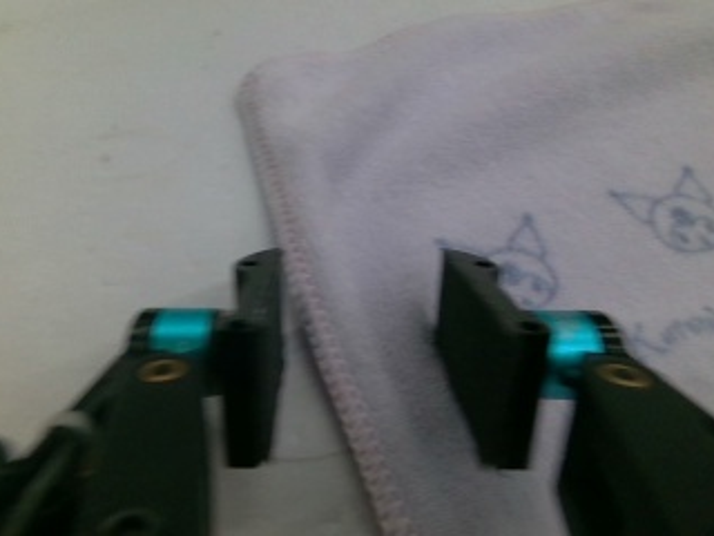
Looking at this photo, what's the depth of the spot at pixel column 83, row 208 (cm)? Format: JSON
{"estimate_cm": 11.9}
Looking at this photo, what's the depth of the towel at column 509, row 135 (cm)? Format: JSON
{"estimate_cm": 15.0}
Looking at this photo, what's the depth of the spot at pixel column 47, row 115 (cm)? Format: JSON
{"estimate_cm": 13.4}
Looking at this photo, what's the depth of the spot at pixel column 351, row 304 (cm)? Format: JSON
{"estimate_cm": 11.5}
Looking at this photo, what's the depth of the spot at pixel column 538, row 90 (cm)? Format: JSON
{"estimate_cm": 16.1}
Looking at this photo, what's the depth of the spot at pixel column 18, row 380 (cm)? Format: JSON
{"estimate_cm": 9.6}
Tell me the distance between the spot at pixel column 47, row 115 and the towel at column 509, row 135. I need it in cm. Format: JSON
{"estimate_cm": 13.7}
